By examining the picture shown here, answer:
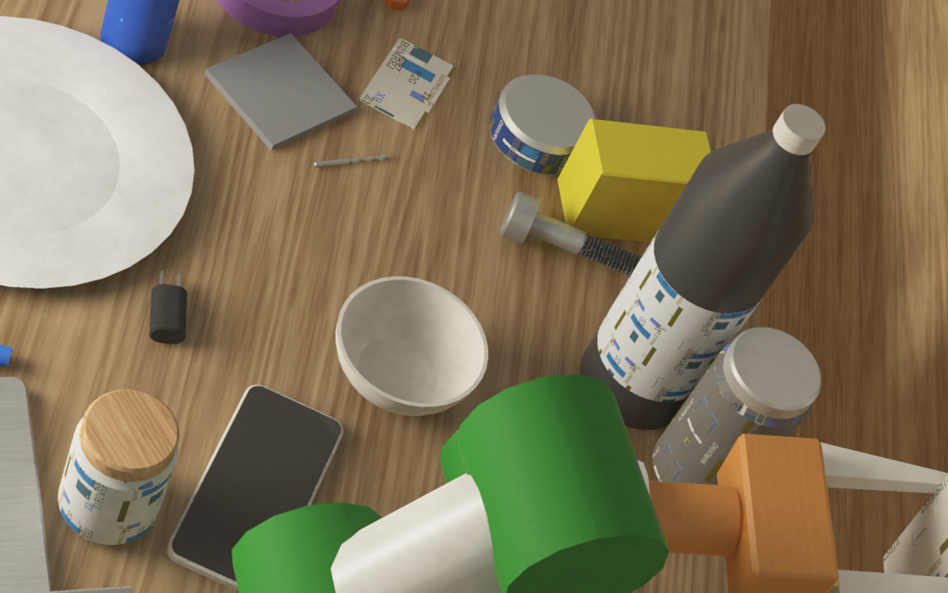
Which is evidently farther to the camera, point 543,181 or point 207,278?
point 543,181

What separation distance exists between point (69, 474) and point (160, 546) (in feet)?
0.286

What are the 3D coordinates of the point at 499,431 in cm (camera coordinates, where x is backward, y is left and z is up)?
(-108.4, -1.4, -7.3)

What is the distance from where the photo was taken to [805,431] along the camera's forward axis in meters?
1.890

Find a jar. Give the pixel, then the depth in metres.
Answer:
[738,402], 1.389 metres

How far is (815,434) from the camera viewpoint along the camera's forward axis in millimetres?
1860

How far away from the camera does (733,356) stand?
54.73 inches

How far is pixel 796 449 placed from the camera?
1302mm

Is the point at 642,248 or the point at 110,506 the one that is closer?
the point at 110,506

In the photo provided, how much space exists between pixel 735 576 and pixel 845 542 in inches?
17.94

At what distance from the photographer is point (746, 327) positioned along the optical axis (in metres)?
1.611

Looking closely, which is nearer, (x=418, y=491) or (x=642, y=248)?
(x=418, y=491)

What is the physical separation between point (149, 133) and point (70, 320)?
0.181 meters

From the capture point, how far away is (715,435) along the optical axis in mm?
1416

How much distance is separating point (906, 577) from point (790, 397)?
0.516ft

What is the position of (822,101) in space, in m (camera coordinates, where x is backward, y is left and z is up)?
(-2.126, -0.370, 0.207)

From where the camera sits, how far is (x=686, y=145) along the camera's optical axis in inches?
62.82

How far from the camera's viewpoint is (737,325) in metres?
1.424
